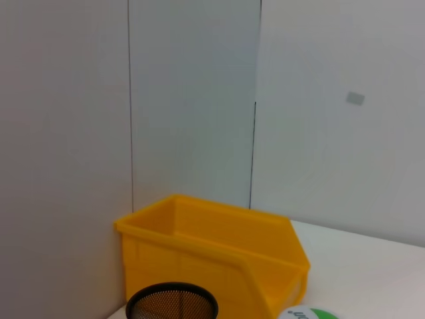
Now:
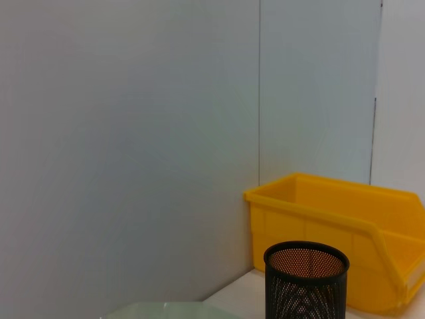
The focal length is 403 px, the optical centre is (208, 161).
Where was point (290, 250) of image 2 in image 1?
[159, 293]
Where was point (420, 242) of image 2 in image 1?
[291, 266]
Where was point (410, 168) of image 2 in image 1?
[286, 182]
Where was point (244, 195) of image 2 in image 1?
[114, 225]
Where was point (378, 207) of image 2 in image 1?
[253, 230]
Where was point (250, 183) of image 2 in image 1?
[123, 211]
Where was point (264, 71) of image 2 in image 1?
[137, 89]
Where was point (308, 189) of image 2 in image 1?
[187, 212]
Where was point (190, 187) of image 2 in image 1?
[45, 225]
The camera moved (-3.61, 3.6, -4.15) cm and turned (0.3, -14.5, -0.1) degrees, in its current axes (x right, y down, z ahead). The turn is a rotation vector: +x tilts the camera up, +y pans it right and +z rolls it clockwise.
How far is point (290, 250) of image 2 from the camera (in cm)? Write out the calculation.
Same point in image 1: (159, 293)
Lens distortion: small
Corrected for the turn = (159, 293) rotated by (-0.3, 14.5, 0.1) degrees = (261, 296)
Disparity in y = 296 − 250 = 46 px
Pixels from centre = 296 − 161 = 135 px
Depth = (focal length × move down − pixels from centre × move ahead) ÷ disparity = (403 × 3.6 − 135 × (-4.15)) ÷ 46 = (1450.8 − (-560.25)) ÷ 46 = 2011.05 ÷ 46 = 43.7 cm
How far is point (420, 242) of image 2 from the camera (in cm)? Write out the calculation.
Same point in image 1: (291, 266)
Lens distortion: small
Corrected for the turn = (291, 266) rotated by (-0.3, 14.5, 0.1) degrees = (406, 278)
Disparity in y = 278 − 242 = 36 px
Pixels from centre = 278 − 161 = 117 px
Depth = (focal length × move down − pixels from centre × move ahead) ÷ disparity = (403 × 3.6 − 117 × (-4.15)) ÷ 36 = (1450.8 − (-485.55)) ÷ 36 = 1936.35 ÷ 36 = 53.8 cm
